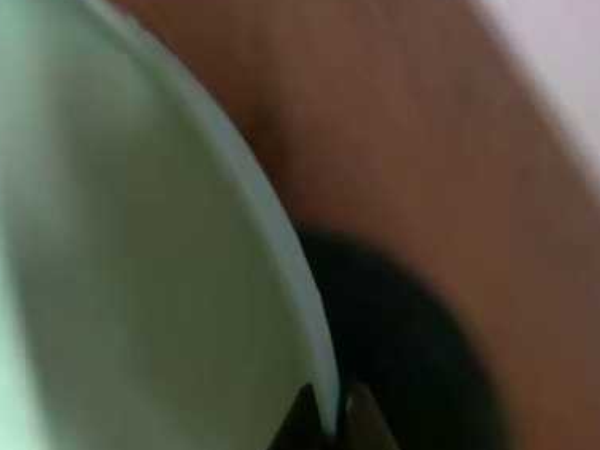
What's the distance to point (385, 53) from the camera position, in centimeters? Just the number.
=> 39.1
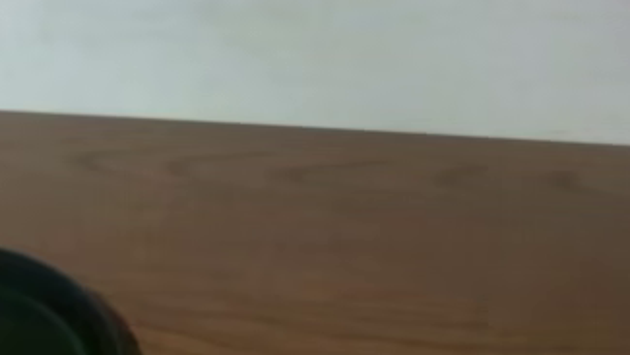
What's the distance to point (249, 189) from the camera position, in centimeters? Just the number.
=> 53.0
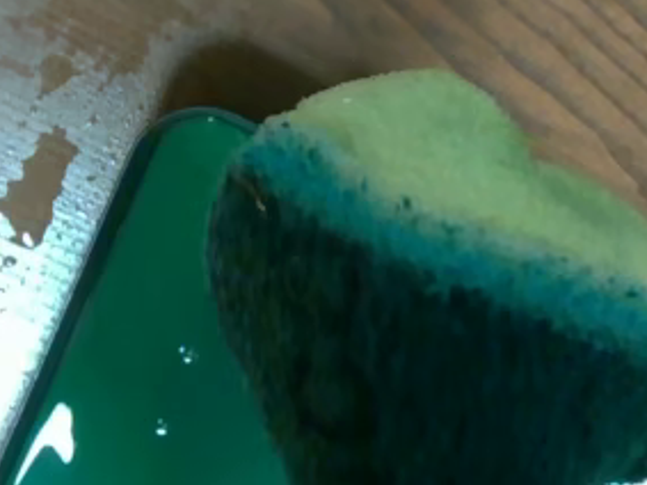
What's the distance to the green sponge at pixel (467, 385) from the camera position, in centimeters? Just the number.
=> 6.2
